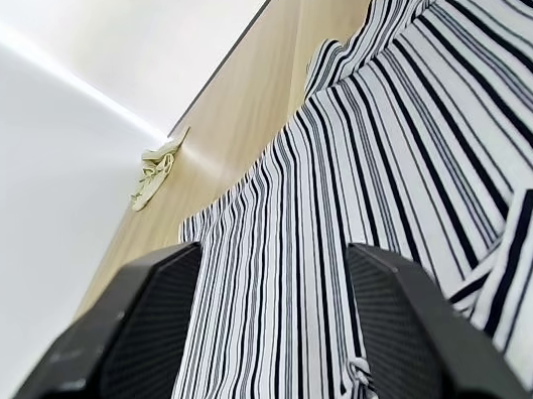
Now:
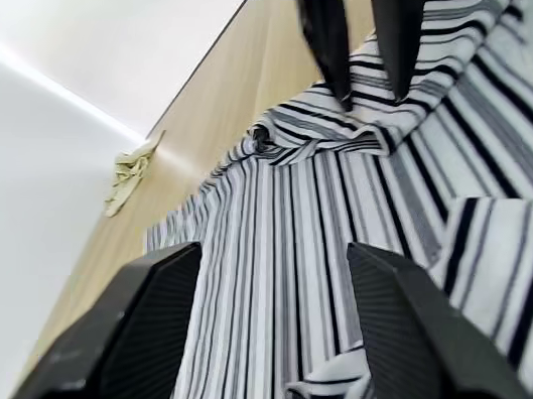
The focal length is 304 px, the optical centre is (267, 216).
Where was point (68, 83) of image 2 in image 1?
[95, 81]
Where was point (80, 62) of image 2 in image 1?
[107, 61]
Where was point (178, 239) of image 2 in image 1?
[215, 231]
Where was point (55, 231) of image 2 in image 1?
[84, 224]
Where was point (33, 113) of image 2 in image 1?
[63, 110]
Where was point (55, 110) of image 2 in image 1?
[83, 107]
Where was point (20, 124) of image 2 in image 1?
[51, 121]
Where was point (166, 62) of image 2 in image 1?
[190, 60]
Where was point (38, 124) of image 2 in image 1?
[68, 121]
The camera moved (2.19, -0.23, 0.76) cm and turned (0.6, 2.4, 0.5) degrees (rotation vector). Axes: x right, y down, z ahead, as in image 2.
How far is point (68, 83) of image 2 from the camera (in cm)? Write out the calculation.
In image 1: (95, 81)
Lens distortion: small
Corrected for the turn = (95, 81) rotated by (-0.6, -2.4, -0.5) degrees = (77, 83)
Parallax in x = 77 − 68 = 9 px, too small to triangulate
Estimated depth ≈ 82.5 cm
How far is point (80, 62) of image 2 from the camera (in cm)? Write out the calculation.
In image 1: (107, 61)
Lens distortion: small
Corrected for the turn = (107, 61) rotated by (-0.6, -2.4, -0.5) degrees = (90, 63)
Parallax in x = 90 − 80 = 10 px
Pixels from centre = 90 − 267 = -177 px
Depth = (focal length × move right − pixels from centre × move ahead) / parallax = (304 × 2.19 − (-177) × 0.76) / 10 = (665.76 − (-134.52)) / 10 = 800.28 / 10 = 80.0 cm
